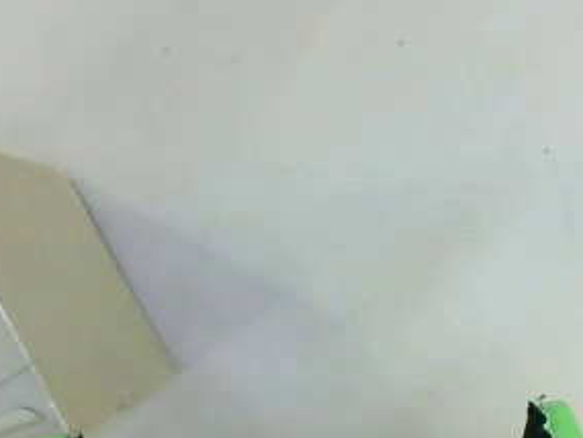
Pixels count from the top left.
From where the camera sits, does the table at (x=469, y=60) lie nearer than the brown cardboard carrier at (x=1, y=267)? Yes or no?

No

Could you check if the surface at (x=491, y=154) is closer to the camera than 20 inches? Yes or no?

Yes

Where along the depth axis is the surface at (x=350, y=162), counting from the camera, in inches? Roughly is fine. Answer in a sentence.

By my estimate, the surface at (x=350, y=162) is 10 inches from the camera.

